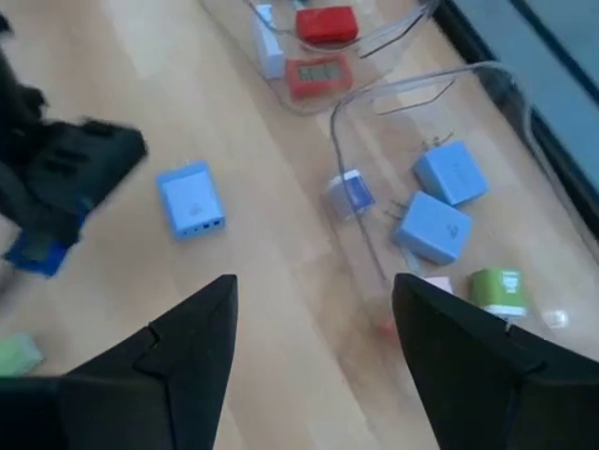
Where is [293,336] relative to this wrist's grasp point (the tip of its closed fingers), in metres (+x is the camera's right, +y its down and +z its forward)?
(-0.011, 0.077, 0.236)

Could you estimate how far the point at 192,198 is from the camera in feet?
1.13

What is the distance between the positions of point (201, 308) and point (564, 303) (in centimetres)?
41.2

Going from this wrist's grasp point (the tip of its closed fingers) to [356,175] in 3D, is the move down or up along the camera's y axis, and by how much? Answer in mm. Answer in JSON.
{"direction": "up", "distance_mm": 62}

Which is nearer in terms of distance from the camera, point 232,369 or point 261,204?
point 232,369

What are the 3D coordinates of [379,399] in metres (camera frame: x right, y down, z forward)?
(0.067, 0.145, 0.340)

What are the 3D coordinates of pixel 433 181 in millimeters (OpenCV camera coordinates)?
(125, -40, 383)

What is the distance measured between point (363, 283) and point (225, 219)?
0.454 feet

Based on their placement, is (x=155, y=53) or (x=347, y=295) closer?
(x=347, y=295)

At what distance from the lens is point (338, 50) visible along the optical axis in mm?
442

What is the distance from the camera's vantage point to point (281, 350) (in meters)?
0.34

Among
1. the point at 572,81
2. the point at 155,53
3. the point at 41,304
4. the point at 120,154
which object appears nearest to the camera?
the point at 120,154

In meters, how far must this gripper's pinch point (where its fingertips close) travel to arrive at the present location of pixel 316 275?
0.26

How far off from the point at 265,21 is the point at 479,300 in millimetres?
329

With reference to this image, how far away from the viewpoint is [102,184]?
0.20m

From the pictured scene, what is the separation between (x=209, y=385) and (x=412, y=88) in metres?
0.43

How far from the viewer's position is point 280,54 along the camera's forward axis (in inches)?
15.31

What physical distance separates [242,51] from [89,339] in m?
0.32

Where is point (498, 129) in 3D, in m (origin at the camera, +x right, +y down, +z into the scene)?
(0.213, -0.103, 0.442)

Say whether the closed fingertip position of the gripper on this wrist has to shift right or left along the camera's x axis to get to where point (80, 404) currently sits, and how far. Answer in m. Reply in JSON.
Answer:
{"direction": "left", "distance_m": 0.027}

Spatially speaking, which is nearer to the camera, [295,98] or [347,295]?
[347,295]

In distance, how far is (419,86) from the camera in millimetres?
445

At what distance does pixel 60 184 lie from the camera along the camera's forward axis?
0.650 feet

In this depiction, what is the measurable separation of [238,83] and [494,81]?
278 millimetres

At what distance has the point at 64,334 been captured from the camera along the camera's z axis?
0.32 metres

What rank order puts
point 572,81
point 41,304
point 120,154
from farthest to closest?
point 572,81 > point 41,304 > point 120,154

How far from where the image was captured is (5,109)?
0.663 ft
